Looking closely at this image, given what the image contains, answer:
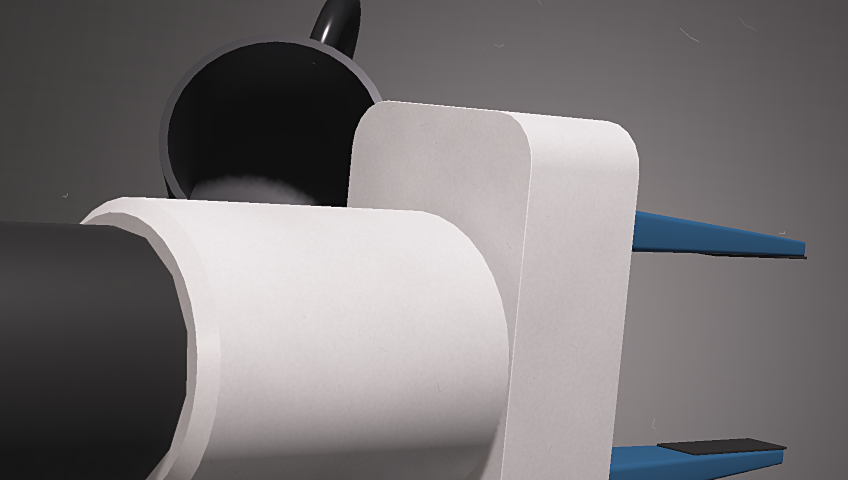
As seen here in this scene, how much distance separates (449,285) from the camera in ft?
1.357

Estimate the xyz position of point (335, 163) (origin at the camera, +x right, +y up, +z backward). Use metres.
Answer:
(-0.033, 0.029, -0.775)

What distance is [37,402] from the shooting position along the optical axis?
0.353 meters

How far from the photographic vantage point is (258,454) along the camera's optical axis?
0.383 m

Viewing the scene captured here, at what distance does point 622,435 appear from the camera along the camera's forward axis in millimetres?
746

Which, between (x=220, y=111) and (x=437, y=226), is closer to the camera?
(x=437, y=226)

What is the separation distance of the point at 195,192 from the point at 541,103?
0.449ft

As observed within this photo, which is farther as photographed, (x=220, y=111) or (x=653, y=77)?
(x=653, y=77)

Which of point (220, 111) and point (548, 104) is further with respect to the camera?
point (548, 104)

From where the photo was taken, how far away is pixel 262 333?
1.239ft

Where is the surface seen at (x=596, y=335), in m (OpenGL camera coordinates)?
(0.037, -0.020, -0.438)

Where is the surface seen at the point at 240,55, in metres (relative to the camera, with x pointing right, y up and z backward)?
(-0.063, 0.064, -0.710)

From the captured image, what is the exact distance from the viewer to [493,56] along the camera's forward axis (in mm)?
797

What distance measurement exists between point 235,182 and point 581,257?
35.5 cm

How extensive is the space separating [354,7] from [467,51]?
7.8 cm

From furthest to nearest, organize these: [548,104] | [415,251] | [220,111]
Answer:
1. [548,104]
2. [220,111]
3. [415,251]

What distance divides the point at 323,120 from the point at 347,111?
0.024 meters

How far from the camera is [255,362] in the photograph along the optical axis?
0.376 m

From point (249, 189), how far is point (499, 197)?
1.159 feet

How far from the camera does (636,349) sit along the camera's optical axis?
75.8 centimetres

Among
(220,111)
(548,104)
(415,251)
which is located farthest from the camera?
(548,104)

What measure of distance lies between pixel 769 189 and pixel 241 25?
0.698 ft

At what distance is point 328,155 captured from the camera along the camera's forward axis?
2.547ft
